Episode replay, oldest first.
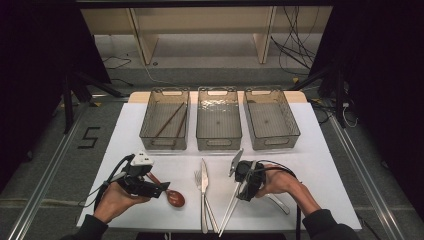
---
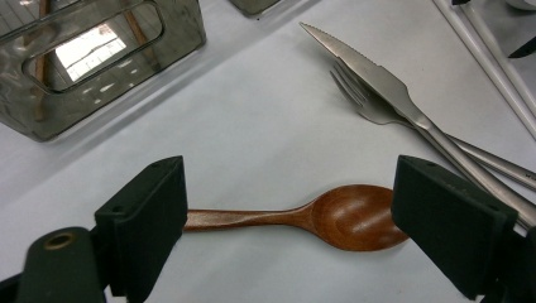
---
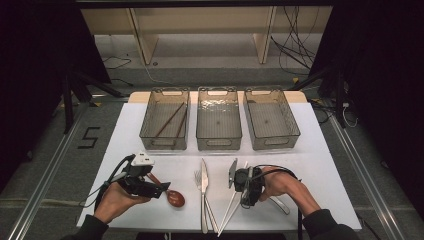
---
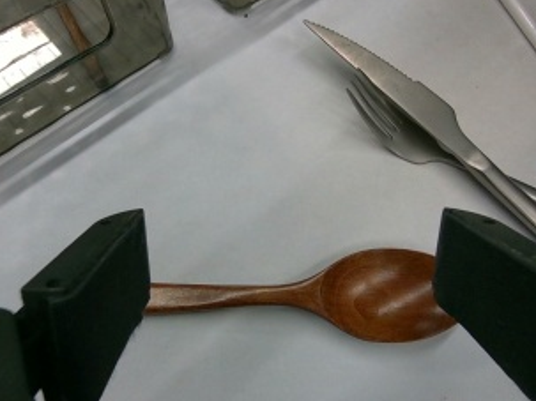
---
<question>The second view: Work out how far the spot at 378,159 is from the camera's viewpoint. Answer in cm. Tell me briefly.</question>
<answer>Somewhere near 19.8 centimeters.</answer>
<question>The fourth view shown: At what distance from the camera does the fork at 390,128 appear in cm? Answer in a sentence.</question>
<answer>The camera is 21.1 centimeters from the fork at 390,128.</answer>
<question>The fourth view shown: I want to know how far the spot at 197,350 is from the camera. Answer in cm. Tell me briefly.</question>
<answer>Depth: 17.0 centimeters.</answer>
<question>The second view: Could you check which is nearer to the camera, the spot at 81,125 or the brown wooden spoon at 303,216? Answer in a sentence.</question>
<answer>The brown wooden spoon at 303,216 is closer.</answer>
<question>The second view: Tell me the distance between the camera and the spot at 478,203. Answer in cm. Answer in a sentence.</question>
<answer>It's roughly 6.6 centimeters from the lens.</answer>
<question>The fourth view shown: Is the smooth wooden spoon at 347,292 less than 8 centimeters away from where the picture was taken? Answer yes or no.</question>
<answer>No.</answer>
